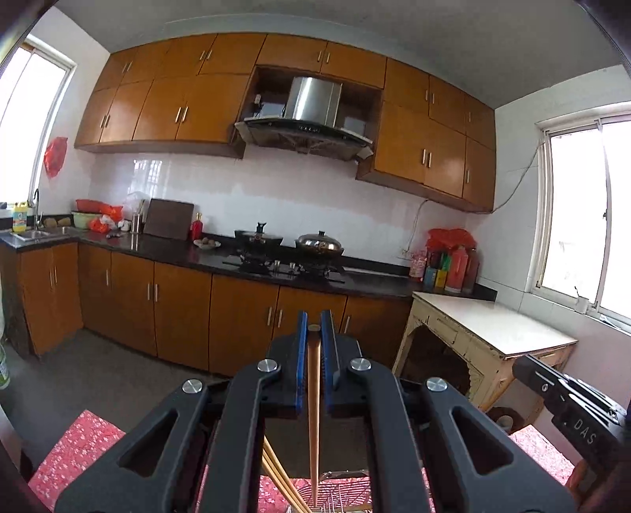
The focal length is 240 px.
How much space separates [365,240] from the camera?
1.798 m

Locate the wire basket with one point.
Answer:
(339, 493)

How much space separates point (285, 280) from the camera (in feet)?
4.040

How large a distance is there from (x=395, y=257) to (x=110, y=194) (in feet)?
8.250

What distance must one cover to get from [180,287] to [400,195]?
5.433 feet

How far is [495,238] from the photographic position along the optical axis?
1.472 m

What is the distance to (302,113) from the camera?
52.40 inches

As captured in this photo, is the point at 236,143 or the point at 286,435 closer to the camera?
the point at 286,435

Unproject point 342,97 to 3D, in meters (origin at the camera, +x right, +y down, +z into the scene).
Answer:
(0.201, -1.177, 1.517)

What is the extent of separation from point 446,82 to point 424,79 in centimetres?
21.7

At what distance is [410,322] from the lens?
125.8 centimetres

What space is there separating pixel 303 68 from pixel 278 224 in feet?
3.650

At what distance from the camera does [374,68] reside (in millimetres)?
1268

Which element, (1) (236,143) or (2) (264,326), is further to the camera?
(1) (236,143)

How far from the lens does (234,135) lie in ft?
4.268

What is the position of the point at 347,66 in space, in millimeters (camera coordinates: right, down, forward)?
(219, -1269, 1253)

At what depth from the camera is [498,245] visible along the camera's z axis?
143.4 cm

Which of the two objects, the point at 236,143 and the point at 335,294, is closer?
the point at 335,294
